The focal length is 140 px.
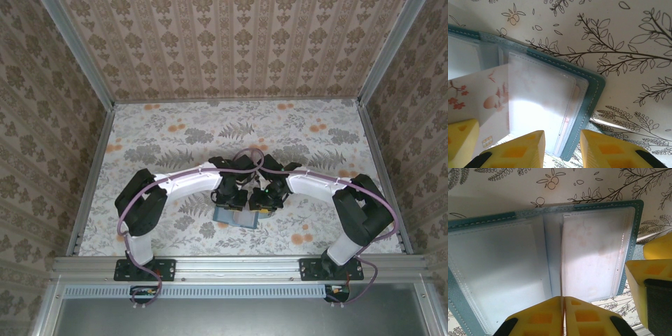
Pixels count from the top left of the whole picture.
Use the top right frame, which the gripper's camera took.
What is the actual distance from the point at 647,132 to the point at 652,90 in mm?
33

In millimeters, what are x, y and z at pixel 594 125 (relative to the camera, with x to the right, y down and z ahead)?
(26, 32, 105)

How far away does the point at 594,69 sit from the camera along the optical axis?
3.36 inches

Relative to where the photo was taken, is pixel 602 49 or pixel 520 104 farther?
pixel 520 104

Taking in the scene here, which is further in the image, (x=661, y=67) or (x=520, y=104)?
(x=520, y=104)

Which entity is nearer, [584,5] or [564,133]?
[584,5]

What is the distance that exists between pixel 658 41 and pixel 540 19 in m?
0.066

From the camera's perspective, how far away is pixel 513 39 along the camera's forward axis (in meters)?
0.100

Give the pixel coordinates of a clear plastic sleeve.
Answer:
(542,97)

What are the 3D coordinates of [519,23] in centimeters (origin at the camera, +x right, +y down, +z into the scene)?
(-2.8, -4.1, 9.2)

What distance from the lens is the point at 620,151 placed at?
0.065 metres

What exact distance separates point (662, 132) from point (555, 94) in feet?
0.243

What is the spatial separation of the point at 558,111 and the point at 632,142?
5.9 centimetres

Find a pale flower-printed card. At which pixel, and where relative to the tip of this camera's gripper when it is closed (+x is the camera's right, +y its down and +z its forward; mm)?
(490,101), offset (-55, -22, 10)

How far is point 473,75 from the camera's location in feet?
0.278

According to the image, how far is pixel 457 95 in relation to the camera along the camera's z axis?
0.082m

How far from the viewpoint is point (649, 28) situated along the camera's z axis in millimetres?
64

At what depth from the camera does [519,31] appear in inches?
3.74

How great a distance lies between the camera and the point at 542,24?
8.5cm
